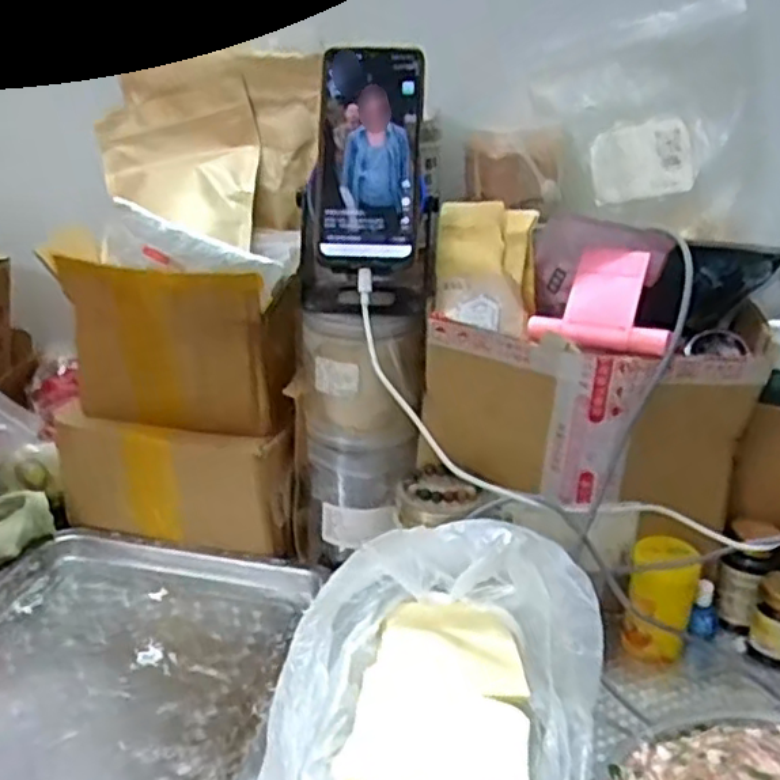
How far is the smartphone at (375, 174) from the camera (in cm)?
61.6
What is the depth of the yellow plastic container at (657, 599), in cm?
64.0
